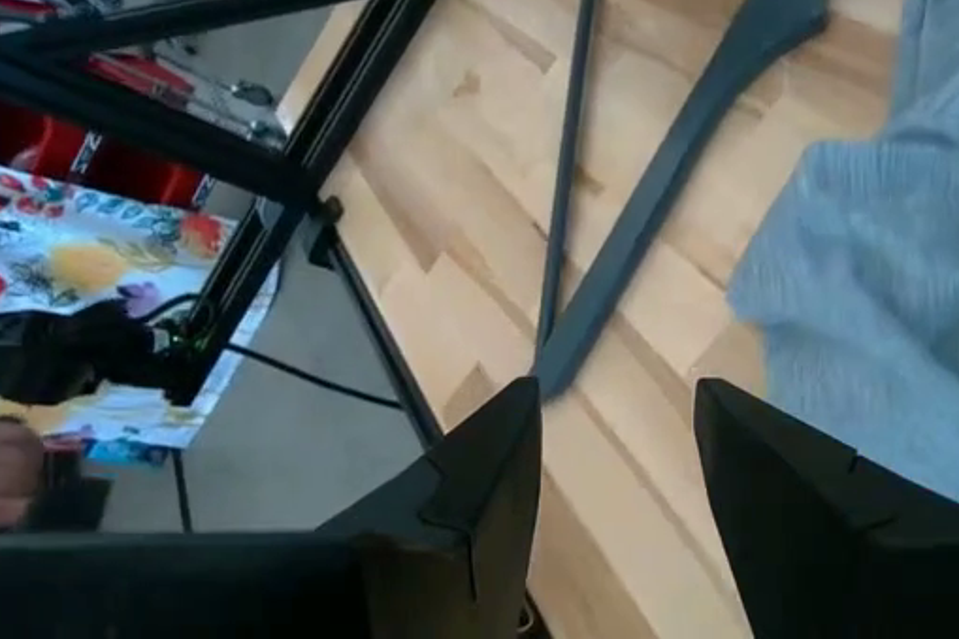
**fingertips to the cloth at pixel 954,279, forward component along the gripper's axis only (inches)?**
approximately 4.0 inches

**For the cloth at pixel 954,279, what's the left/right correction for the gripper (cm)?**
right by 12.3 centimeters

